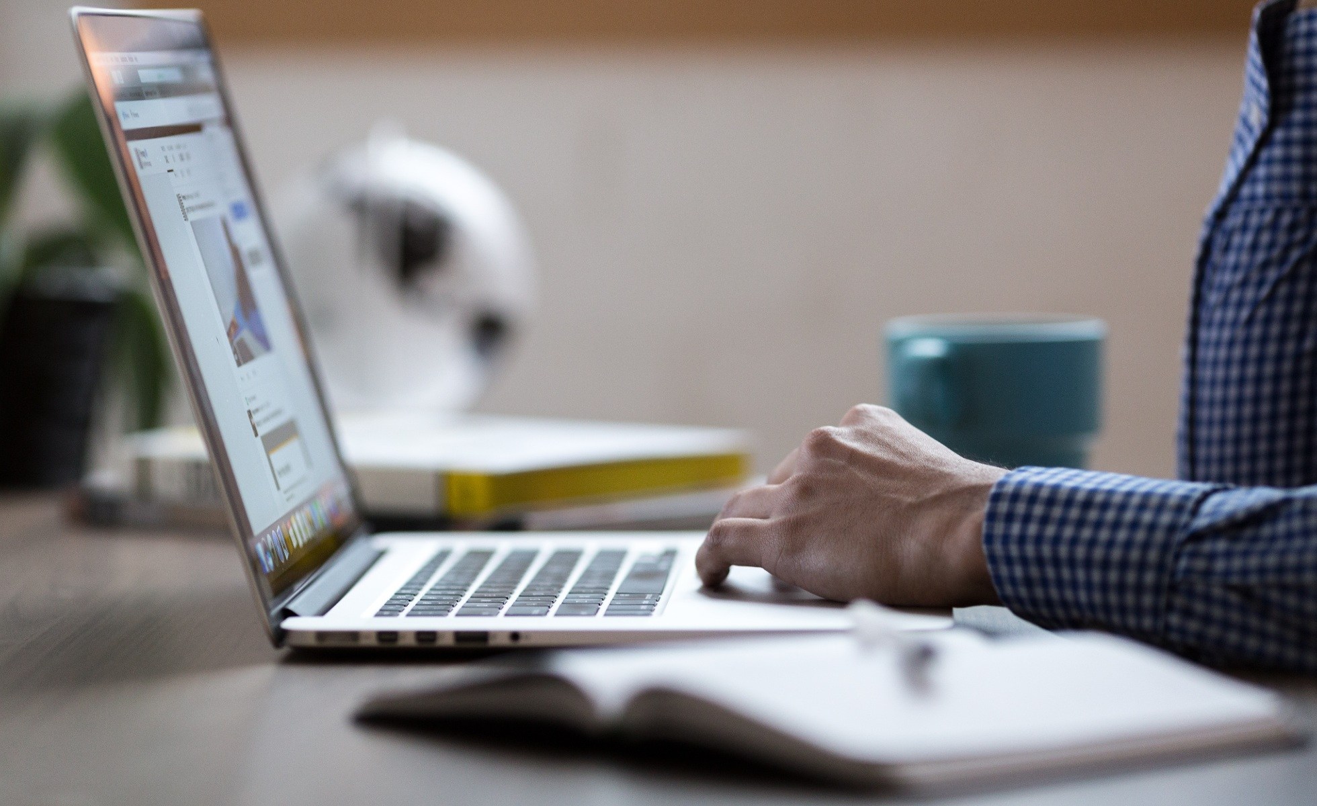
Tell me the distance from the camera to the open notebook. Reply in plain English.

The camera is separated from the open notebook by 52.1 centimeters.

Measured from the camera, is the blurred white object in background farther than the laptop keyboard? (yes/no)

Yes.

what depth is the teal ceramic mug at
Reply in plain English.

By my estimate, the teal ceramic mug is 85.1 centimeters from the camera.

